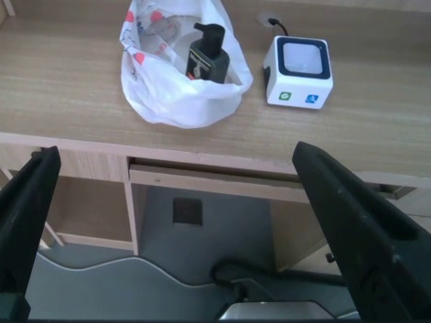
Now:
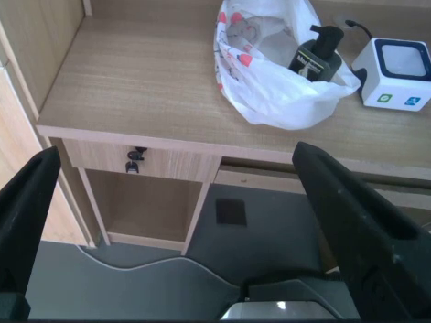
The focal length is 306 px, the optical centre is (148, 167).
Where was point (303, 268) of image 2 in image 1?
[255, 267]
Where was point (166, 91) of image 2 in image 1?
[72, 91]
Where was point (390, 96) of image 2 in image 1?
[289, 94]
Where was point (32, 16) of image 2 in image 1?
out of view
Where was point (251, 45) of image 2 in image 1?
[166, 44]
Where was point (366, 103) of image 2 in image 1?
[269, 101]
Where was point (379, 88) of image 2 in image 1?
[277, 86]
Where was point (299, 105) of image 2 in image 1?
[187, 103]
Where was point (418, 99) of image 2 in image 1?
[316, 97]
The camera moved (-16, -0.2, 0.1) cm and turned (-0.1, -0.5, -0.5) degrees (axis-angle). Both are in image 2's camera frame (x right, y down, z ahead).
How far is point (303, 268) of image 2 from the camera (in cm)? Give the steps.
Same point in image 1: (255, 267)
Lens distortion: small
Corrected for the turn = (255, 267) rotated by (0.1, 0.5, 0.5) degrees = (257, 268)
Disparity in x = 257 − 303 = -46 px
Pixels from centre = 257 − 148 = 109 px
Depth = (focal length × move right − pixels from centre × move ahead) / disparity = (306 × (-16) − 109 × 0.1) / (-46) = (-4896 − 10.9) / (-46) = -4906.9 / (-46) = 106.7 cm
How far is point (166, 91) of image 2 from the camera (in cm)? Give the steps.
Same point in image 1: (72, 91)
Lens distortion: small
Corrected for the turn = (72, 91) rotated by (0.1, 0.5, 0.5) degrees = (75, 90)
Disparity in x = 75 − 166 = -91 px
Pixels from centre = 75 − 148 = -73 px
Depth = (focal length × move right − pixels from centre × move ahead) / disparity = (306 × (-16) − (-73) × 0.1) / (-91) = (-4896 − (-7.3)) / (-91) = -4888.7 / (-91) = 53.7 cm
